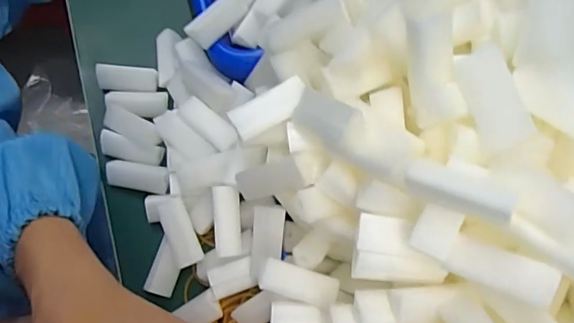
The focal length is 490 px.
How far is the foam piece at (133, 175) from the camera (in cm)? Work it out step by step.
Opposite edges: (105, 172), (168, 182)
Real size ≈ 4.6 cm
Size in the image = √((168 - 105)² + (182 - 172)²) = 64 px
Distance from the camera = focal length · real size / size in the image = 490 · 4.6 / 64 = 35.2 cm
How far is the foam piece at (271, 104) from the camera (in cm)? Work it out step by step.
Opposite edges: (233, 125), (305, 85)
Real size ≈ 4.5 cm
Size in the image = √((305 - 233)² + (125 - 85)²) = 82 px
Distance from the camera = focal length · real size / size in the image = 490 · 4.5 / 82 = 26.9 cm
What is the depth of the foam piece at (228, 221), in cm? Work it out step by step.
Opposite edges: (225, 185), (229, 257)
Real size ≈ 4.9 cm
Size in the image = √((229 - 225)² + (257 - 185)²) = 72 px
Distance from the camera = focal length · real size / size in the image = 490 · 4.9 / 72 = 33.3 cm
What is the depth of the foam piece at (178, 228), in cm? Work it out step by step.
Opposite edges: (166, 198), (192, 264)
Real size ≈ 4.9 cm
Size in the image = √((192 - 166)² + (264 - 198)²) = 71 px
Distance from the camera = focal length · real size / size in the image = 490 · 4.9 / 71 = 33.8 cm
